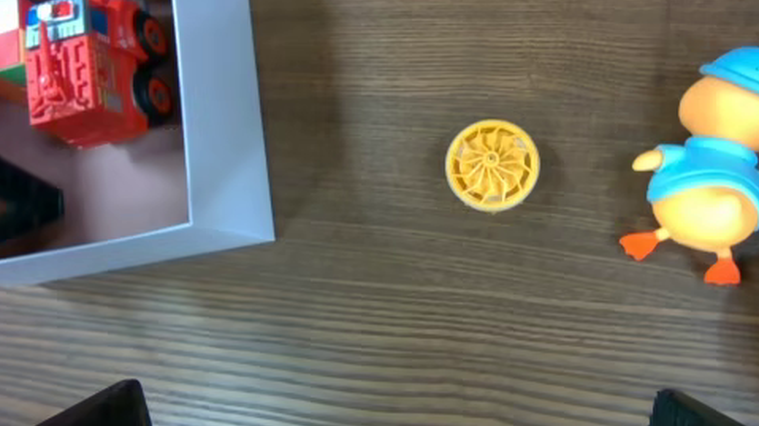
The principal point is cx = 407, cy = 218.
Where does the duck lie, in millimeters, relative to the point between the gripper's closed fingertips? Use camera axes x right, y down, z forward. (145, -46, 146)
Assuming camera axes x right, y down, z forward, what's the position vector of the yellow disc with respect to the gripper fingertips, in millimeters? (47, -64, 189)
